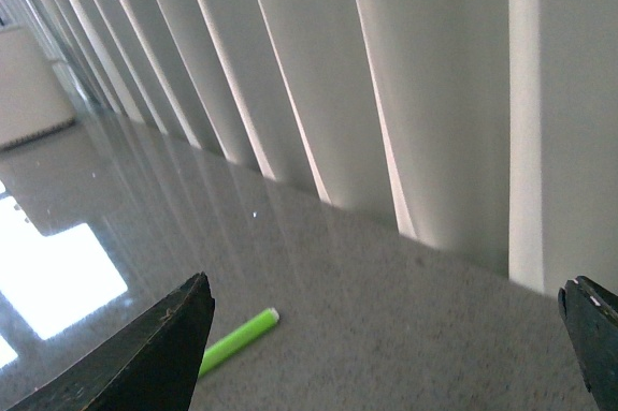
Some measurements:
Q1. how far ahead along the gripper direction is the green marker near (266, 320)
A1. 21.8 cm forward.

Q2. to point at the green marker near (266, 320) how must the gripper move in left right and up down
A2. 8.4 cm left and 24.5 cm down.

